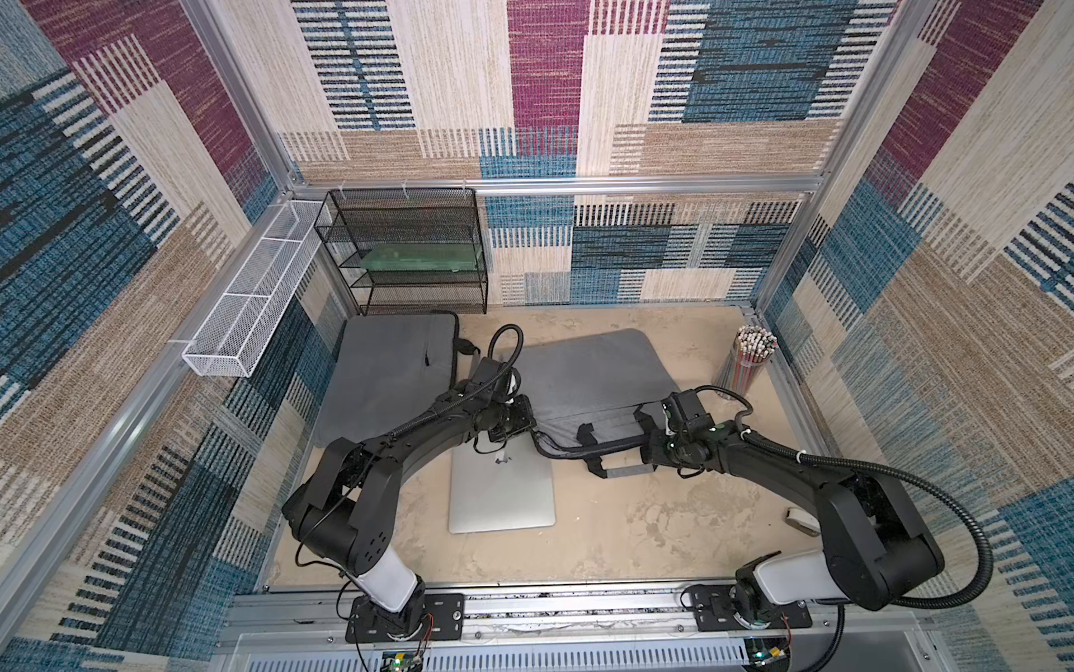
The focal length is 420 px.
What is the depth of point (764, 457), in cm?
57.0
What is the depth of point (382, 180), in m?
0.95
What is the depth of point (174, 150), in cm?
66.1
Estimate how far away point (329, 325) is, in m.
1.15
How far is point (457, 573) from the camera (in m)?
0.80
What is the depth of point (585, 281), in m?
1.21
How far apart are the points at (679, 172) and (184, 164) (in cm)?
93.4
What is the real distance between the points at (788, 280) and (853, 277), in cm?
24.1
